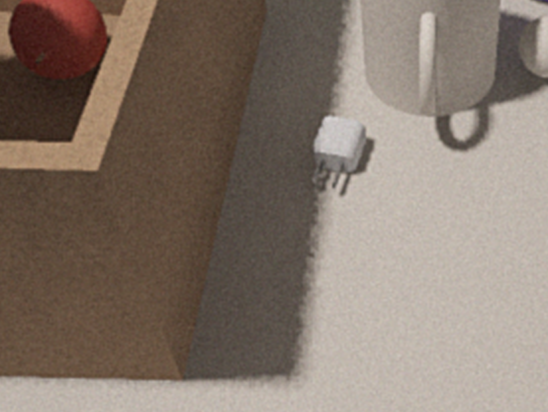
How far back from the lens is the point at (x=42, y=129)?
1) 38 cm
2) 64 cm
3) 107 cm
2

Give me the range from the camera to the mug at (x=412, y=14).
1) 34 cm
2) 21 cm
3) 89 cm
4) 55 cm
4

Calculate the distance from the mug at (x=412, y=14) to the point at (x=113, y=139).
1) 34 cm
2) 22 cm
2

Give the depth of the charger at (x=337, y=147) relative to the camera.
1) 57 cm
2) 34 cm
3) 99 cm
1

